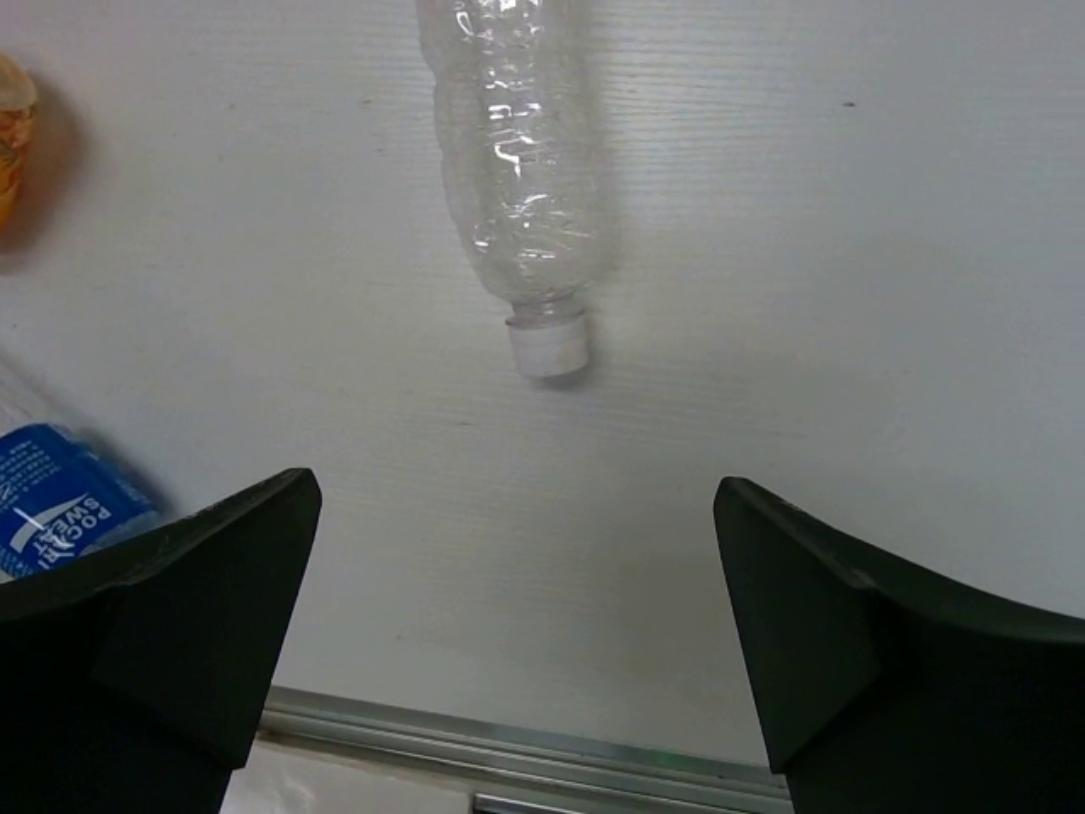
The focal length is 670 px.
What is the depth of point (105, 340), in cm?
34.2
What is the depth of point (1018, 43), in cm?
24.5
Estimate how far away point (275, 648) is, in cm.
12.7
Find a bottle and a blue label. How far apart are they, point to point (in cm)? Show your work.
Bottle: at (514, 97), depth ≈ 28.2 cm
Blue label: at (70, 504), depth ≈ 30.6 cm
Offset across the image ≈ 27.3 cm
Depth offset = 30.6 − 28.2 = 2.4 cm
Straight-line distance = √(offset across the image² + depth offset²) = √(27.3² + 2.4²) = 27.4 cm
